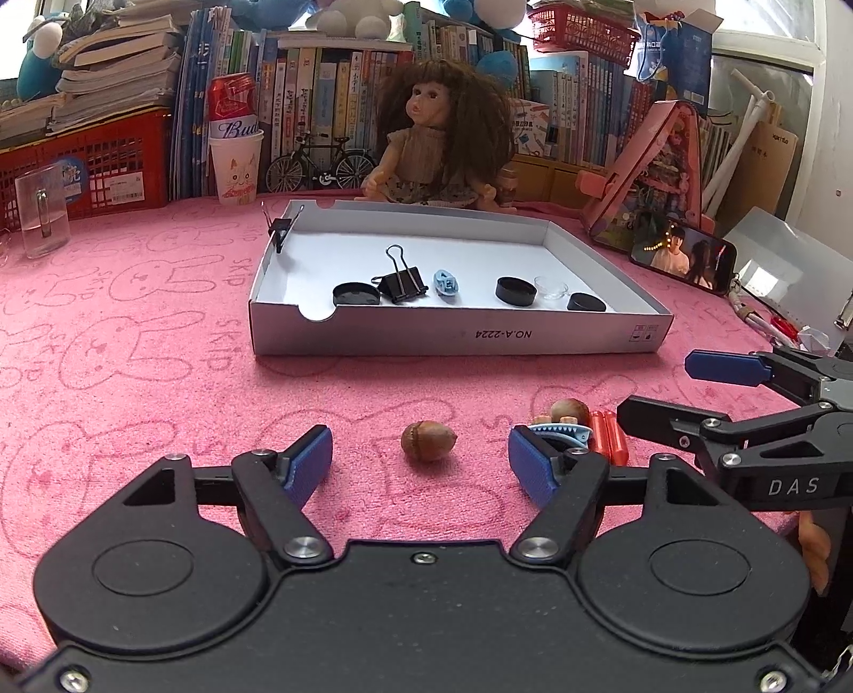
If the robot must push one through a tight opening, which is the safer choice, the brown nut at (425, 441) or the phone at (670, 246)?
the brown nut
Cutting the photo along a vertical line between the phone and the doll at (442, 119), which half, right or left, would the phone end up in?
right
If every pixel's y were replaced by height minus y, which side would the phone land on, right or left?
right
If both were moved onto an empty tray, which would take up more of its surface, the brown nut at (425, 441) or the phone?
the phone
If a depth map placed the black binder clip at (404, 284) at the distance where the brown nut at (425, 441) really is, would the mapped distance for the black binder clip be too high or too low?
too low
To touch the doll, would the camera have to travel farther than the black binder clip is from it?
yes
